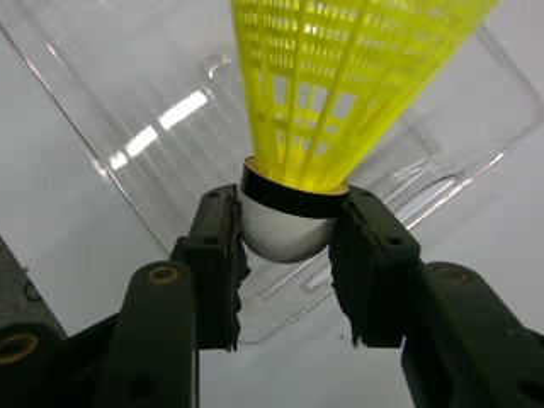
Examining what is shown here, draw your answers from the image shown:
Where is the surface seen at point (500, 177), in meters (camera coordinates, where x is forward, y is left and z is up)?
(0.231, -0.139, 0.016)

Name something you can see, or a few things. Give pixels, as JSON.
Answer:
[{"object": "yellow shuttlecock", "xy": [332, 94]}, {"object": "clear plastic tray", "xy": [147, 109]}]

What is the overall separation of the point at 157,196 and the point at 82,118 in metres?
0.064

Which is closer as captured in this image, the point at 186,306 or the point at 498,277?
the point at 186,306

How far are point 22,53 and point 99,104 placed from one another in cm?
5.6

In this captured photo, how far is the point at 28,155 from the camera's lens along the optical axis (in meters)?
0.207

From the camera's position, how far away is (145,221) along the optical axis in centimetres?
21.0

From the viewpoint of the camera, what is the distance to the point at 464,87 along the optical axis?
0.233 metres

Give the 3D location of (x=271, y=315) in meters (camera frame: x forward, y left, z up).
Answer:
(0.214, 0.001, -0.064)

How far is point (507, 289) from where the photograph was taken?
0.746 feet

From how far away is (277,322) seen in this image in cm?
21.4

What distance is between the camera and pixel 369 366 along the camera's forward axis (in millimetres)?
218

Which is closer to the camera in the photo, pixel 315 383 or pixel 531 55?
pixel 315 383

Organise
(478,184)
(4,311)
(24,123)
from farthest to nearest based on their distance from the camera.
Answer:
1. (4,311)
2. (478,184)
3. (24,123)

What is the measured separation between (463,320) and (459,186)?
19.0 cm

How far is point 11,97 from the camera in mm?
208

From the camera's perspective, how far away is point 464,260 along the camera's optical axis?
8.90 inches
